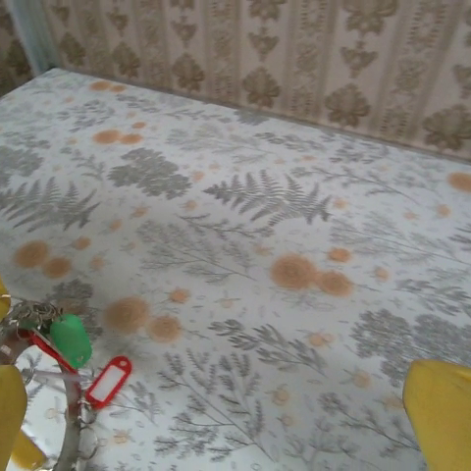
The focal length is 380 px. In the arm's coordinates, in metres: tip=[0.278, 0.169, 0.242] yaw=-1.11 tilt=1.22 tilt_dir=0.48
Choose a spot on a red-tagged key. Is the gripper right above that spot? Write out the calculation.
Red-tagged key: pixel (103, 390)
Spot straight below the gripper: below the picture
Offset right in the picture ≈ -0.105 m
Offset up in the picture ≈ 0.096 m
Picture right, in the arm's axes = (cos(yaw), sin(yaw)) = (cos(-1.11), sin(-1.11)) = (0.445, -0.896)
Picture up, in the arm's axes = (-sin(yaw), cos(yaw)) = (0.896, 0.445)
Move = offset right × picture right + offset up × picture up = -0.105 × (0.445, -0.896) + 0.096 × (0.896, 0.445) = (0.039, 0.137) m
New position = tip + move = (0.278, 0.169) + (0.039, 0.137) = (0.317, 0.306) m
Length of the move = √(0.039² + 0.137²) = 0.142 m
Lined up (within 0.02 m)? 0.142 ≥ 0.02, so no
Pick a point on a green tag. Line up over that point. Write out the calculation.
Green tag: pixel (68, 336)
Spot straight below the gripper: below the picture
Offset right in the picture ≈ -0.105 m
Offset up in the picture ≈ 0.095 m
Picture right, in the arm's axes = (cos(yaw), sin(yaw)) = (cos(-1.11), sin(-1.11)) = (0.445, -0.896)
Picture up, in the arm's axes = (-sin(yaw), cos(yaw)) = (0.896, 0.445)
Move = offset right × picture right + offset up × picture up = -0.105 × (0.445, -0.896) + 0.095 × (0.896, 0.445) = (0.038, 0.136) m
New position = tip + move = (0.278, 0.169) + (0.038, 0.136) = (0.316, 0.305) m
Length of the move = √(0.038² + 0.136²) = 0.141 m
Already lined up (within 0.02 m)? 0.141 ≥ 0.02, so no
